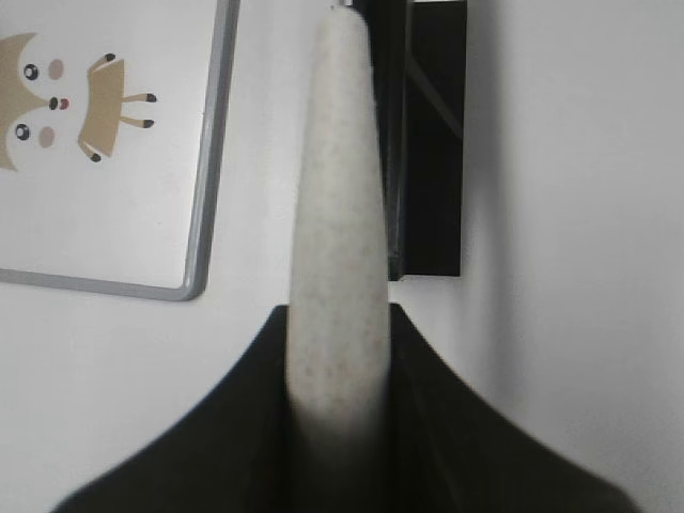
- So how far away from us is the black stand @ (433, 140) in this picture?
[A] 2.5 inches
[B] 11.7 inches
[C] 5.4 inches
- B
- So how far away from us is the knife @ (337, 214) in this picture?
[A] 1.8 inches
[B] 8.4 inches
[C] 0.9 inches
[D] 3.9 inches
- D
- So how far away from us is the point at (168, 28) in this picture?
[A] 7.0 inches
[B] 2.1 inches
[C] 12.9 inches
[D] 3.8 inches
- C
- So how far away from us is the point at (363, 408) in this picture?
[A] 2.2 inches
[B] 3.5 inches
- B
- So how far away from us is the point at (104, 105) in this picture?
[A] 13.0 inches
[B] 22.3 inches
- A
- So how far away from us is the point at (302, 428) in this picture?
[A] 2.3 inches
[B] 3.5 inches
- B
